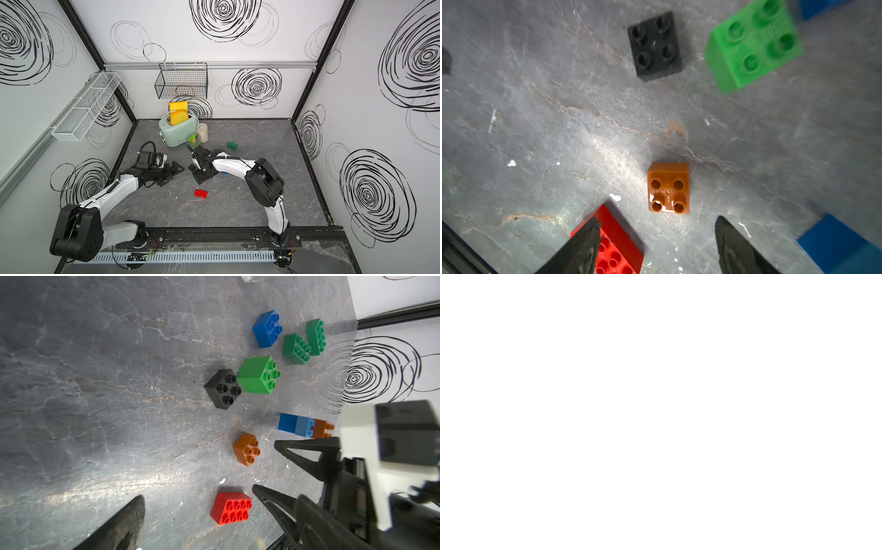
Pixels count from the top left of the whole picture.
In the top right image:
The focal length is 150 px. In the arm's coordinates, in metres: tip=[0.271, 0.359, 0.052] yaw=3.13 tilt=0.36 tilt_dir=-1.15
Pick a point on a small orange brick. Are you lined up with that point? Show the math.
Small orange brick: at (667, 187)
Going straight down, the gripper lands at: (662, 205)
Gap right in the picture ≈ 0.004 m
Gap up in the picture ≈ 0.013 m
Picture right, in the arm's axes = (cos(yaw), sin(yaw)) = (cos(3.13), sin(3.13)) = (-1.000, 0.012)
Picture up, in the arm's axes = (-sin(yaw), cos(yaw)) = (-0.012, -1.000)
Move = gap right · picture right + gap up · picture up = 0.004 · (-1.000, 0.012) + 0.013 · (-0.012, -1.000) = (-0.004, -0.013) m
Goal = tip + move = (0.271, 0.359) + (-0.004, -0.013) = (0.267, 0.346) m
Length of the move = √((-0.004)² + (-0.013)²) = 0.014 m
Lined up (within 0.02 m)? 0.014 < 0.02, so yes
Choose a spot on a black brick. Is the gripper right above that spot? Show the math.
Black brick: at (655, 44)
Going straight down, the gripper lands at: (662, 205)
Gap right in the picture ≈ -0.006 m
Gap up in the picture ≈ 0.105 m
Picture right, in the arm's axes = (cos(yaw), sin(yaw)) = (cos(3.13), sin(3.13)) = (-1.000, 0.012)
Picture up, in the arm's axes = (-sin(yaw), cos(yaw)) = (-0.012, -1.000)
Move = gap right · picture right + gap up · picture up = -0.006 · (-1.000, 0.012) + 0.105 · (-0.012, -1.000) = (0.005, -0.105) m
Goal = tip + move = (0.271, 0.359) + (0.005, -0.105) = (0.276, 0.254) m
Length of the move = √(0.005² + (-0.105)²) = 0.105 m
Lined up (within 0.02 m)? 0.105 ≥ 0.02, so no
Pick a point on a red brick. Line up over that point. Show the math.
Red brick: at (618, 249)
Going straight down, the gripper lands at: (662, 205)
Gap right in the picture ≈ -0.038 m
Gap up in the picture ≈ -0.044 m
Picture right, in the arm's axes = (cos(yaw), sin(yaw)) = (cos(3.13), sin(3.13)) = (-1.000, 0.012)
Picture up, in the arm's axes = (-sin(yaw), cos(yaw)) = (-0.012, -1.000)
Move = gap right · picture right + gap up · picture up = -0.038 · (-1.000, 0.012) + (-0.044) · (-0.012, -1.000) = (0.039, 0.044) m
Goal = tip + move = (0.271, 0.359) + (0.039, 0.044) = (0.310, 0.403) m
Length of the move = √(0.039² + 0.044²) = 0.059 m
Lined up already (within 0.02 m)? 0.059 ≥ 0.02, so no
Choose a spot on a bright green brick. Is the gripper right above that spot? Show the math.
Bright green brick: at (753, 44)
Going straight down, the gripper lands at: (662, 205)
Gap right in the picture ≈ 0.046 m
Gap up in the picture ≈ 0.095 m
Picture right, in the arm's axes = (cos(yaw), sin(yaw)) = (cos(3.13), sin(3.13)) = (-1.000, 0.012)
Picture up, in the arm's axes = (-sin(yaw), cos(yaw)) = (-0.012, -1.000)
Move = gap right · picture right + gap up · picture up = 0.046 · (-1.000, 0.012) + 0.095 · (-0.012, -1.000) = (-0.047, -0.094) m
Goal = tip + move = (0.271, 0.359) + (-0.047, -0.094) = (0.224, 0.265) m
Length of the move = √((-0.047)² + (-0.094)²) = 0.105 m
Lined up (within 0.02 m)? 0.105 ≥ 0.02, so no
